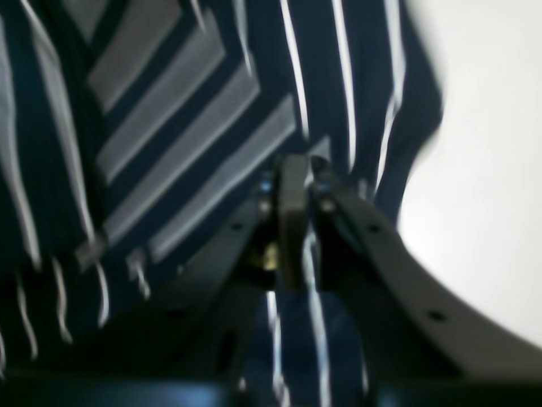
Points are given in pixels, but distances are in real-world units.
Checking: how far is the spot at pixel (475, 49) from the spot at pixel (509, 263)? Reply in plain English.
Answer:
About 12.5 cm apart.
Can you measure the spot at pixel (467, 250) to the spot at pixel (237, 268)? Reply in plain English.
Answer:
My estimate is 16.1 cm.
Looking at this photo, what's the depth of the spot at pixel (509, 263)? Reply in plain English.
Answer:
I'd say 17.0 cm.
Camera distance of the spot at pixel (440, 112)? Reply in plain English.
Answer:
Looks like 16.8 cm.
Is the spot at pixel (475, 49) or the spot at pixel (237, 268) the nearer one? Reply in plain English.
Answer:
Looks like the spot at pixel (237, 268).
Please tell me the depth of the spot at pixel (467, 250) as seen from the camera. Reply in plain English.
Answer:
17.3 cm from the camera.
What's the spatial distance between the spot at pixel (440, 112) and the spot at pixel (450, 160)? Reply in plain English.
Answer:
About 2.8 cm, straight-line.
